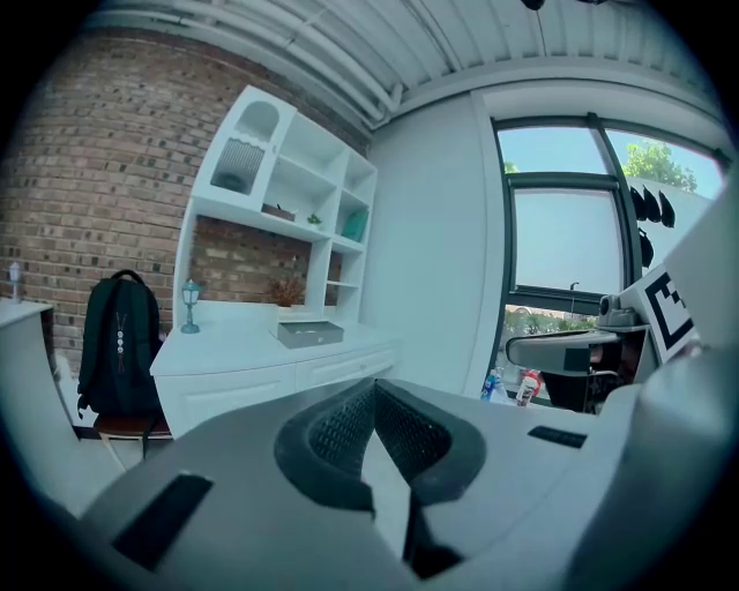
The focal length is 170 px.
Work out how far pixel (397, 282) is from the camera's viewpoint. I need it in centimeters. 111.8 centimeters.
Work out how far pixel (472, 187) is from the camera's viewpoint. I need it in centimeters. 88.5 centimeters.
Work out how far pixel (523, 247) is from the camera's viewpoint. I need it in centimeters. 94.5 centimeters.
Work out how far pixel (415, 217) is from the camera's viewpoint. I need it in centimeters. 108.7 centimeters.
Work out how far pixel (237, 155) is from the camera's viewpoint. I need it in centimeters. 51.1 centimeters.
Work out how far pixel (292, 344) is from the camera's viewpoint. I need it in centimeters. 55.2 centimeters.
